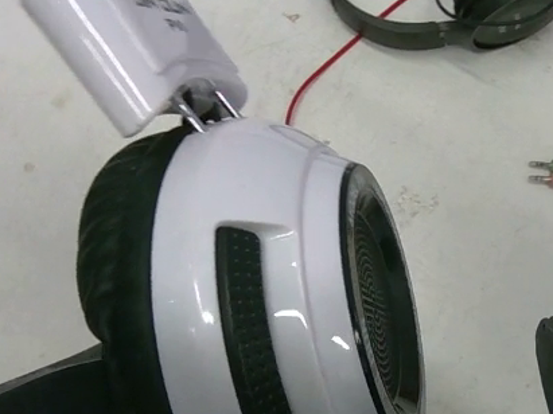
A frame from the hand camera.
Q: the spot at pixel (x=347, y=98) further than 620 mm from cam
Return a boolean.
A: false
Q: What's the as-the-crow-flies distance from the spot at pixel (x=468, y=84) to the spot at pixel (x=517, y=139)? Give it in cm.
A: The straight-line distance between the spot at pixel (x=468, y=84) and the spot at pixel (x=517, y=139) is 5.0 cm.
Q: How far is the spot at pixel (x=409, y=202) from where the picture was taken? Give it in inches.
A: Looking through the camera, the spot at pixel (x=409, y=202) is about 14.8 in away.
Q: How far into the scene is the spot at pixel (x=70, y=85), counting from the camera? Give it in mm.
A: The camera is separated from the spot at pixel (x=70, y=85) by 420 mm.
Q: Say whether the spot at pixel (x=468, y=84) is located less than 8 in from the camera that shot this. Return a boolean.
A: false
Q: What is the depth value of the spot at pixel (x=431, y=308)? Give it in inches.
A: From the viewpoint of this photo, the spot at pixel (x=431, y=308) is 14.1 in away.
